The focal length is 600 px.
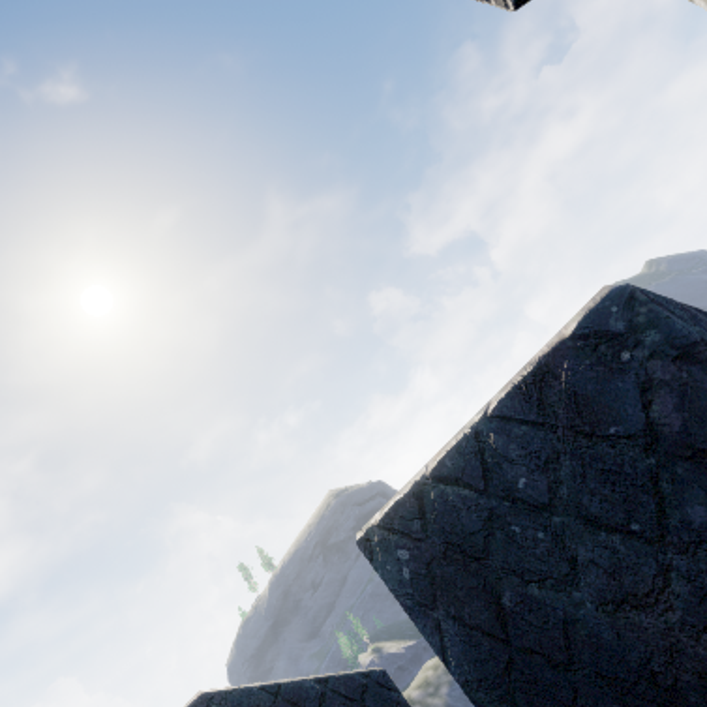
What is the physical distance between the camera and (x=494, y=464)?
6.28 ft

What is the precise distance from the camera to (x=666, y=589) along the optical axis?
1666 mm

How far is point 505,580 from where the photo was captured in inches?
76.6

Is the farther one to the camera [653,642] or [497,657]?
[497,657]

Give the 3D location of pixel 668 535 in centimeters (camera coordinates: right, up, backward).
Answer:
(80, -47, -164)

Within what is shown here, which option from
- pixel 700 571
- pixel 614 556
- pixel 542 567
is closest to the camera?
pixel 700 571

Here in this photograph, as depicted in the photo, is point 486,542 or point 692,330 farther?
point 486,542

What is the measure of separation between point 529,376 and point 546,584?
2.07 feet

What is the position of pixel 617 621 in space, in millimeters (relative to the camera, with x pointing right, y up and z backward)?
(721, -749, -1753)

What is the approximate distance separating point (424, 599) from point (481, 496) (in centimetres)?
48

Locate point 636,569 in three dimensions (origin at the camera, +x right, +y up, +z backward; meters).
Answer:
(0.75, -0.58, -1.70)

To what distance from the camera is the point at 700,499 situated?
5.21ft

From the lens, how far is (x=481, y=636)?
2.03 meters

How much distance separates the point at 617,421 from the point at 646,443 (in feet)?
0.28

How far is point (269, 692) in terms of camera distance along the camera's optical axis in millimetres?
3415

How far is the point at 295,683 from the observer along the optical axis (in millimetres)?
3543

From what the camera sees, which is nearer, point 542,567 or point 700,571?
point 700,571

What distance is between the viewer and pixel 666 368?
5.22 feet

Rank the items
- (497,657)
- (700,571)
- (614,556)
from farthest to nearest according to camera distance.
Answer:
(497,657) → (614,556) → (700,571)

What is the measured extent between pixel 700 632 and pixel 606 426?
558mm

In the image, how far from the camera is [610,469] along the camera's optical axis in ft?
5.60

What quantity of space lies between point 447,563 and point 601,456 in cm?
66

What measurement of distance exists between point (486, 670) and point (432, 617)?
0.23 metres
